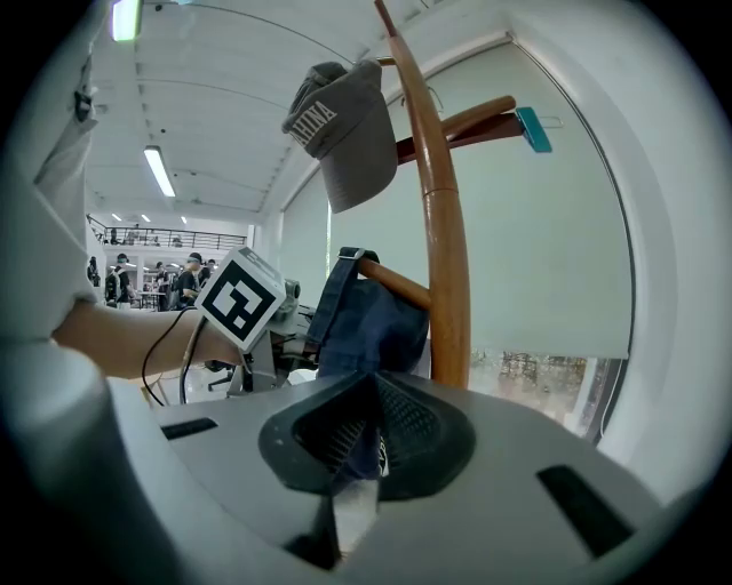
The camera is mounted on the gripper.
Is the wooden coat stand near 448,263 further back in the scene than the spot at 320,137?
No
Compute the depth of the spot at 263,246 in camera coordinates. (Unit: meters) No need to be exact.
3.16 meters from the camera.
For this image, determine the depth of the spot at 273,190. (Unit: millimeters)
It's 2519 millimeters away.
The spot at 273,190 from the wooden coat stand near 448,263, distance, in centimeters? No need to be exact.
Best guess: 339 centimeters.
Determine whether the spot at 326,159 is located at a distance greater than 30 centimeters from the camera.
No
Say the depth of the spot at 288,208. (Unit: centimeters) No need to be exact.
I'd say 249 centimeters.
